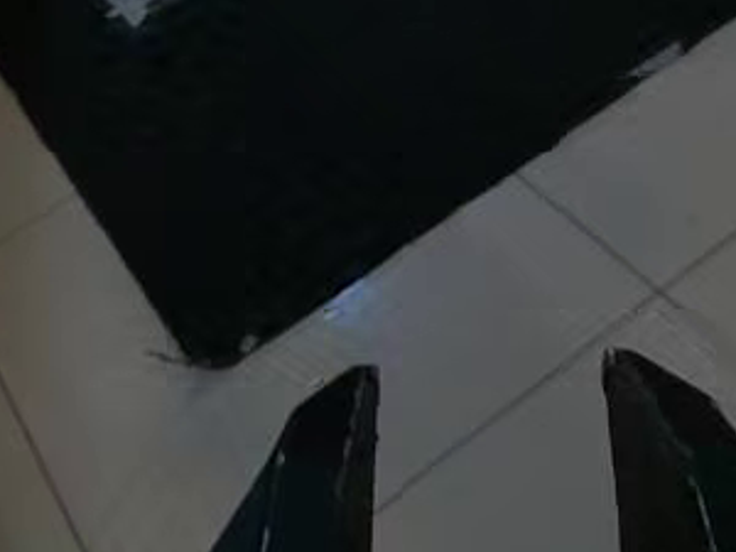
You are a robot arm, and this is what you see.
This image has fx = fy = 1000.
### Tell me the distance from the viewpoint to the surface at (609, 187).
The camera is 0.970m from the surface at (609, 187).

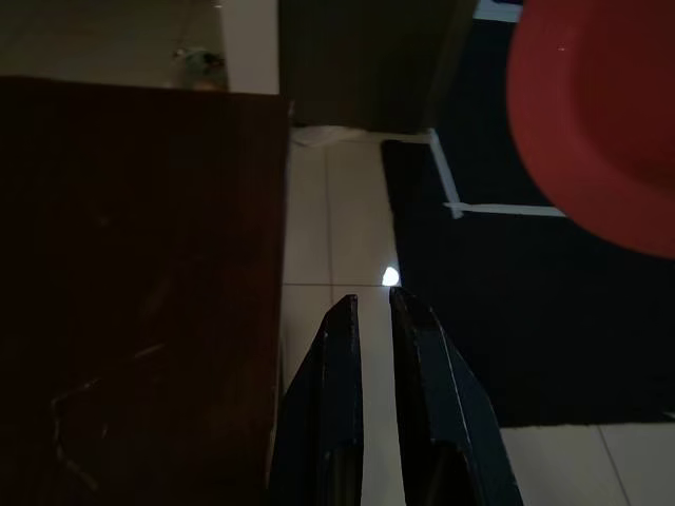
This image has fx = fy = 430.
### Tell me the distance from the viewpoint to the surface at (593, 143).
The camera is 0.302m from the surface at (593, 143).

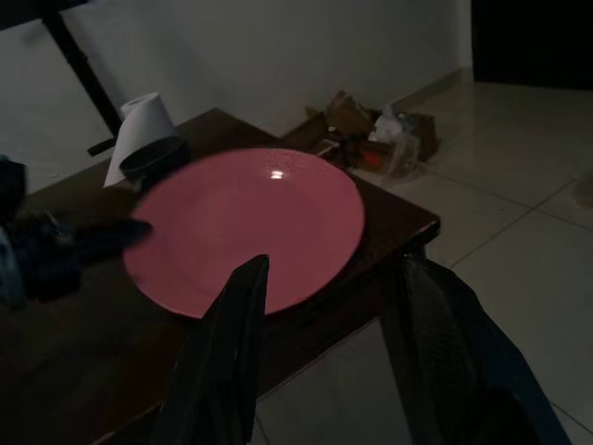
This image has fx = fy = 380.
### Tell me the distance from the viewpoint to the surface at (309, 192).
The camera is 0.377m from the surface at (309, 192).

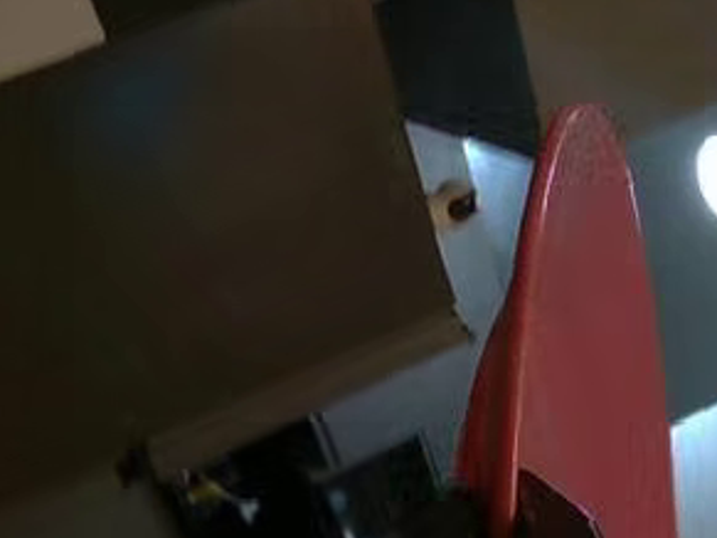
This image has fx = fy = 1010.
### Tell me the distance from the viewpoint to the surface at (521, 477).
The camera is 0.097m from the surface at (521, 477).

